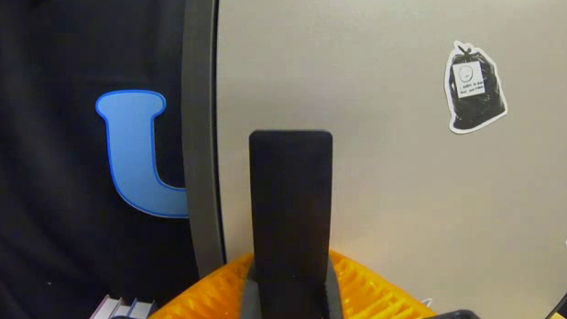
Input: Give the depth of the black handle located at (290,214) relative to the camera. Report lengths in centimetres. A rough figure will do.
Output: 11
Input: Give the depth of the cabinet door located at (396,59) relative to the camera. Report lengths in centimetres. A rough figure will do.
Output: 13
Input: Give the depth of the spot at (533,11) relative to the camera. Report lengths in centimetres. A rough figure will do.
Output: 12
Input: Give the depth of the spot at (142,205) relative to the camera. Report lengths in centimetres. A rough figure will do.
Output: 60
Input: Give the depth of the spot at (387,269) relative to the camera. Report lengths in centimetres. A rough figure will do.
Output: 16
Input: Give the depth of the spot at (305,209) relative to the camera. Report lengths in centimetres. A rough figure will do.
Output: 11
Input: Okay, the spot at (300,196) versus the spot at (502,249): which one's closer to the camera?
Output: spot at (300,196)
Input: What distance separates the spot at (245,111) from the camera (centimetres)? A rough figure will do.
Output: 14
